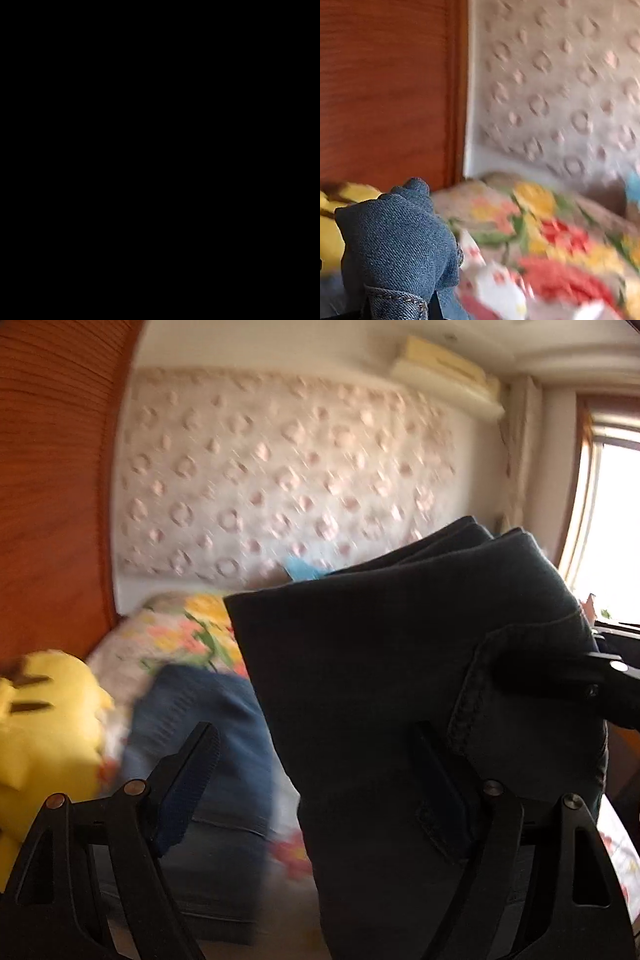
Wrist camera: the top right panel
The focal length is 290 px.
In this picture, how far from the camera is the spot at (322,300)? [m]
0.15
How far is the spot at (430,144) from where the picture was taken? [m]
1.13
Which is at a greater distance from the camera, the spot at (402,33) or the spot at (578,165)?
spot at (578,165)
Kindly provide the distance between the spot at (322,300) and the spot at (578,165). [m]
1.90
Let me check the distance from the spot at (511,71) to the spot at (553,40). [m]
0.39
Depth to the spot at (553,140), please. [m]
1.94
